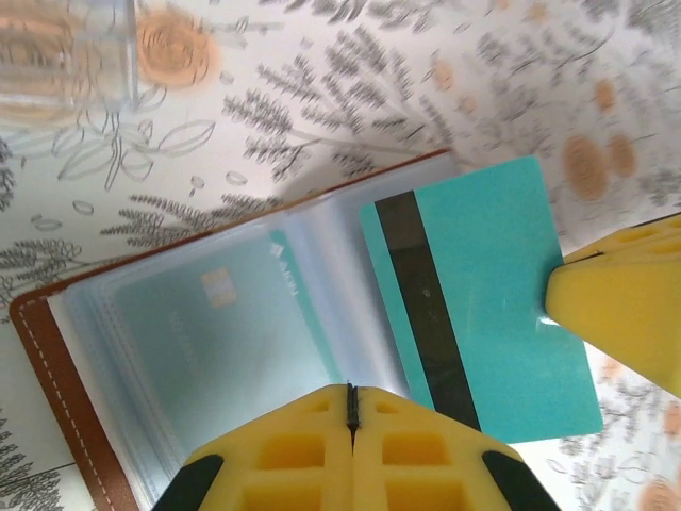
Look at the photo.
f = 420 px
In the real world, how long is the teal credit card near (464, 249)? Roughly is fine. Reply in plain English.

close to 8 centimetres

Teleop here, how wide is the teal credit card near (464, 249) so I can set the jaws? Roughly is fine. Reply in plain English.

It measures about 5 centimetres.

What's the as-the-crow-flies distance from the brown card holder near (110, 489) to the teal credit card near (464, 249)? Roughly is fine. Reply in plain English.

approx 12 centimetres

